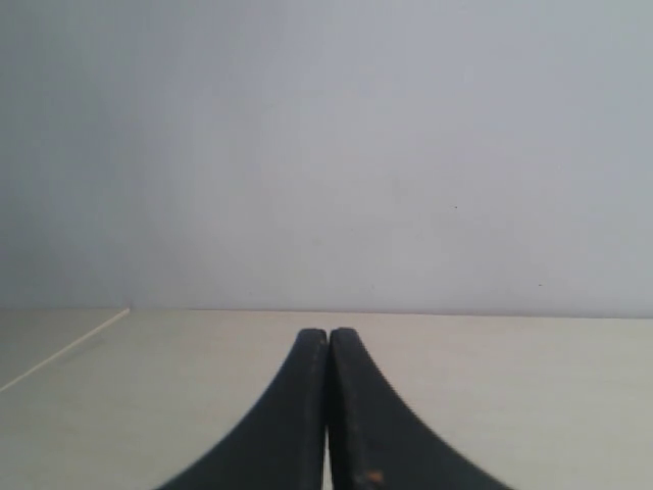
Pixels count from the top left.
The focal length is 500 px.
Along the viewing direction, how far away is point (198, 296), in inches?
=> Roughly 38.3 in from the viewpoint.
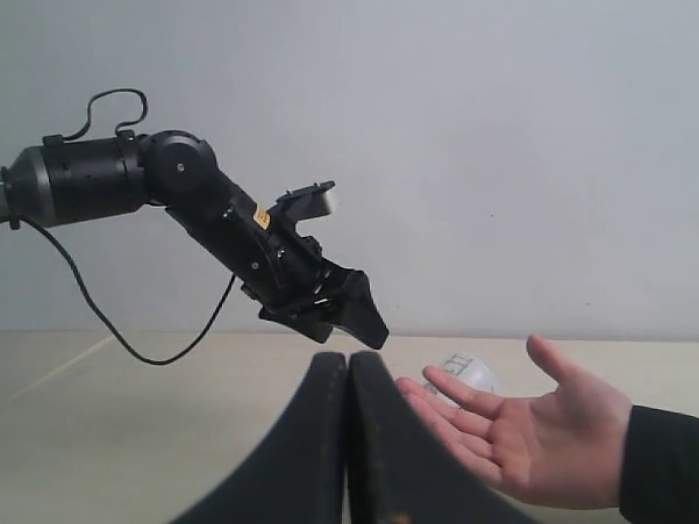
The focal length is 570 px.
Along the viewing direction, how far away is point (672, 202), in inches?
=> Roughly 23.9 in from the viewpoint.
